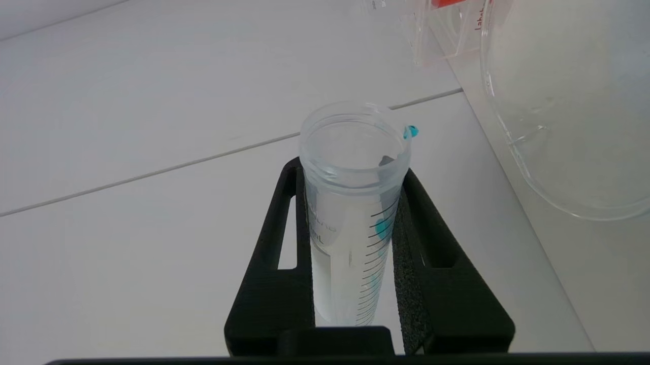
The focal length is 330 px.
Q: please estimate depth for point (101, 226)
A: roughly 15.4 inches
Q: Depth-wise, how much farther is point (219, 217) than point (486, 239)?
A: roughly 2.2 inches
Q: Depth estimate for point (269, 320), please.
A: roughly 2.6 inches
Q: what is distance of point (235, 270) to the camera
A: roughly 13.7 inches
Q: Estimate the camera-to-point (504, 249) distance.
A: roughly 12.3 inches
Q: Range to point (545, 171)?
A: roughly 11.8 inches
